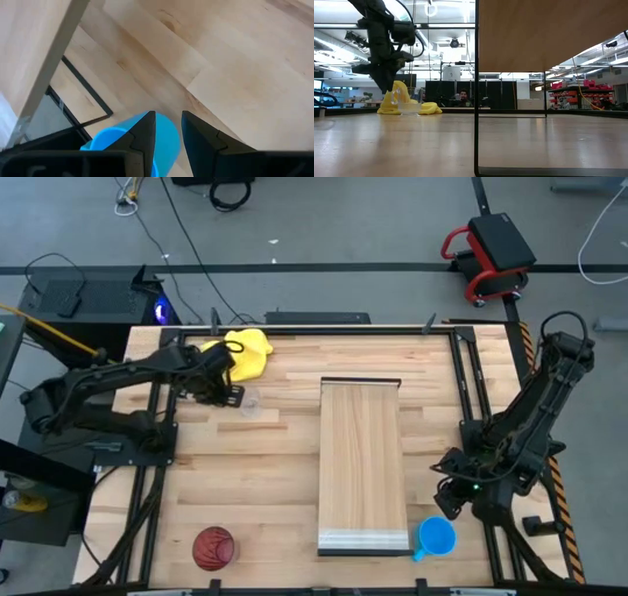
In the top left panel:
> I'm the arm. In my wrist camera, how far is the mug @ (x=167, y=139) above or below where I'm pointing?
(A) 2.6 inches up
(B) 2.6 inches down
B
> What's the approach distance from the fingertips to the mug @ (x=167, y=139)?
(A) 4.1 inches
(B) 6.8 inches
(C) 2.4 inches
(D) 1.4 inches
C
